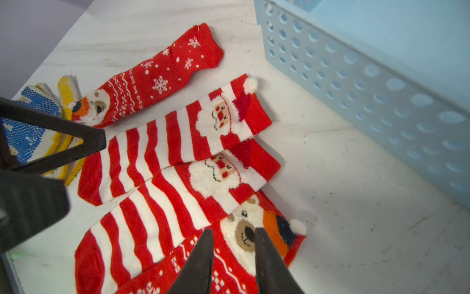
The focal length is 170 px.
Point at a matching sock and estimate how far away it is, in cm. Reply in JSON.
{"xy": [194, 192], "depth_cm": 17.0}
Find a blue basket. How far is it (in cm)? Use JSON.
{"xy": [405, 113], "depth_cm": 11.1}
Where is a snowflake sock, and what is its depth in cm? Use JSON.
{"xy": [144, 85], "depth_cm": 23.9}
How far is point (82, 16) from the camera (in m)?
0.351
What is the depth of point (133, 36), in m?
0.289
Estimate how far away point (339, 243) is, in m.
0.141
